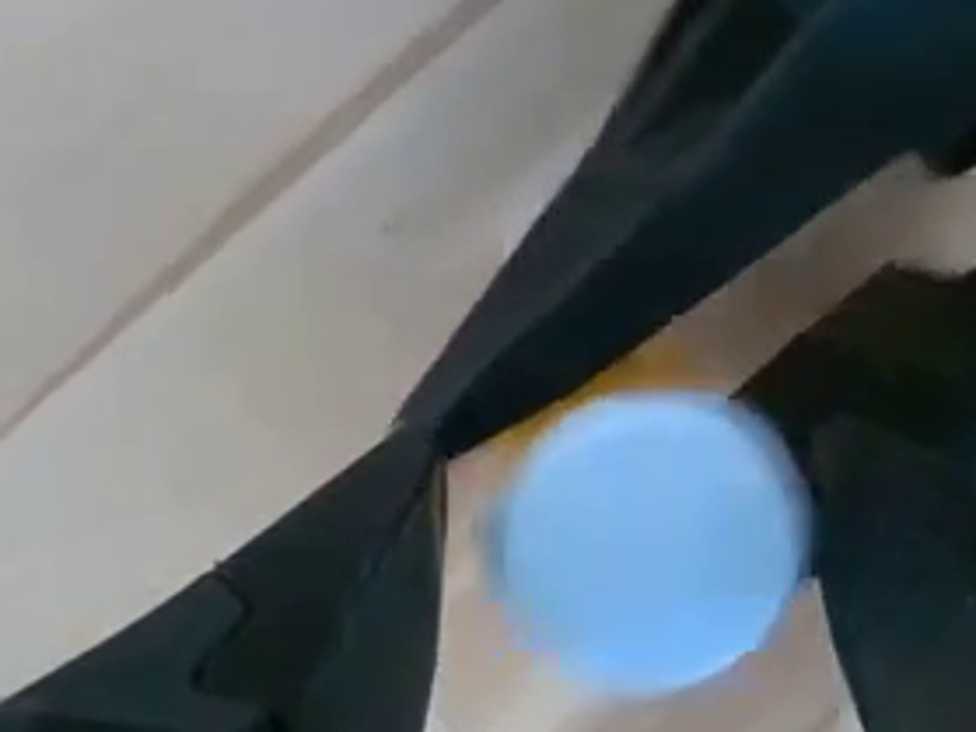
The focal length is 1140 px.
1. please estimate depth for the white cap
About 9.4 cm.
2. Tell me the width of the white cap in the real world.
About 2.5 cm.
